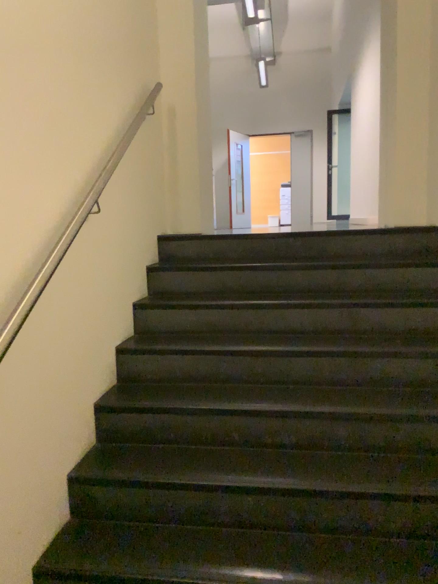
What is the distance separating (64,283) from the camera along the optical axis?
1726 mm

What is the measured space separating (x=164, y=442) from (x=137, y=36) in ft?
6.92

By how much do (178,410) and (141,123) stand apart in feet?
4.99

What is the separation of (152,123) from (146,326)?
4.02 feet

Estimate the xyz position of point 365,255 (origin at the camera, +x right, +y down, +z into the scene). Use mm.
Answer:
(809, -166, 2668)

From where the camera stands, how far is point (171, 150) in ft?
10.6

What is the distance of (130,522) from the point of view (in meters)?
1.71

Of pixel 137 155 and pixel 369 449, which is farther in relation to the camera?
pixel 137 155

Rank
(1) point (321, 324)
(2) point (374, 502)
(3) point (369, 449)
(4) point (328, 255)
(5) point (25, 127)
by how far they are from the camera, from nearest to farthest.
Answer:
(5) point (25, 127)
(2) point (374, 502)
(3) point (369, 449)
(1) point (321, 324)
(4) point (328, 255)

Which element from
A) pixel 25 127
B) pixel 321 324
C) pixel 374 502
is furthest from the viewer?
pixel 321 324

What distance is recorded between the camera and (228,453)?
1876 millimetres

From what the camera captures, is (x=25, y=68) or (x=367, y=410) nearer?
(x=25, y=68)

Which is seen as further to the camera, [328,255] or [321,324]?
[328,255]

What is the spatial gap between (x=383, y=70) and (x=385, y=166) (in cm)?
71

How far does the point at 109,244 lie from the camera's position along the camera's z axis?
2.19 metres

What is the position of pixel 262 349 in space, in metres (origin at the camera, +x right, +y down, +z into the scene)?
(0.21, 0.30, 2.26)

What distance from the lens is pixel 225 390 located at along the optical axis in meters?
2.12

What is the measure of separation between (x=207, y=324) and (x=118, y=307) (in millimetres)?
445

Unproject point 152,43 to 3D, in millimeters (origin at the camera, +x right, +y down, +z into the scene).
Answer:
(-409, -1519, 3037)

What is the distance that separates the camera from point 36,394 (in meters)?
1.52

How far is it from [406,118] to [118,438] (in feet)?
8.09

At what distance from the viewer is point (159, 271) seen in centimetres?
279

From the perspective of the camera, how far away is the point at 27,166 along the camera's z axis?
1.49m
